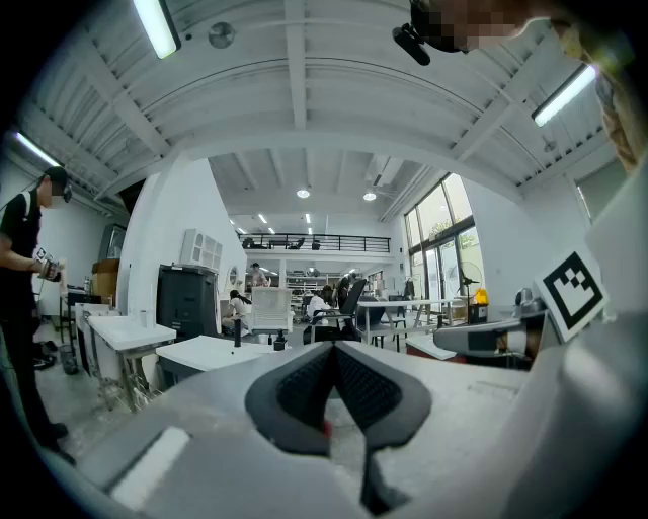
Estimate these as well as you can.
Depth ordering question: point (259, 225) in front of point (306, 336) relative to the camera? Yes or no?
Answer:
No
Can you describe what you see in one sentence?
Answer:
A wide-angle view past a dark gripper shows a bright white workshop or office with tables, chairs, large windows, a railed upper level and several people.
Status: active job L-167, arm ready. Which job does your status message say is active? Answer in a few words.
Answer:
Job L-167
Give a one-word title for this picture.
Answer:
Workspace
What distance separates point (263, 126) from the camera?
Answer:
Roughly 117 cm
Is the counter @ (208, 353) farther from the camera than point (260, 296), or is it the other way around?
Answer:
Point (260, 296)
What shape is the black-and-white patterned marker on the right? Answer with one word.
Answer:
Square
